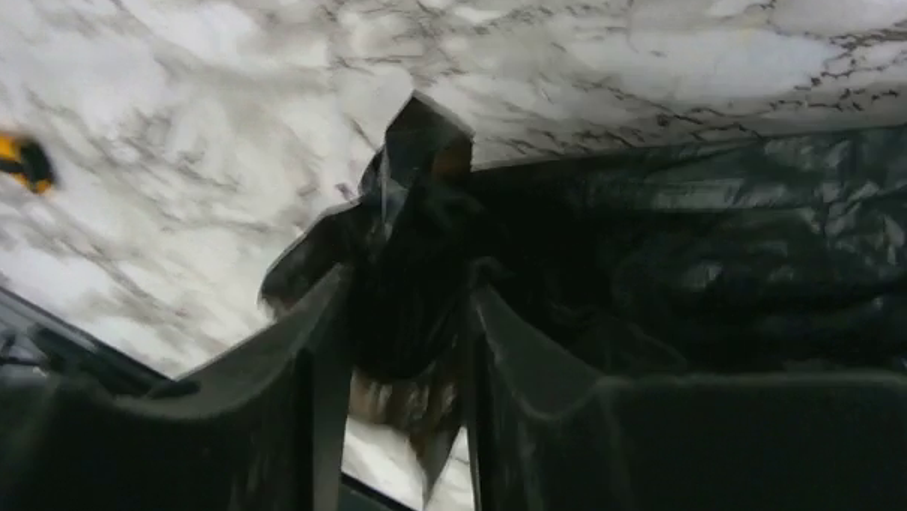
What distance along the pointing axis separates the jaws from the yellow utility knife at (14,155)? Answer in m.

0.207 m

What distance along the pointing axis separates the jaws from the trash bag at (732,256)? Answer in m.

0.025 m

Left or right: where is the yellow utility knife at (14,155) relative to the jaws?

left

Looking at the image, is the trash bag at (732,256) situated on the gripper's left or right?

right

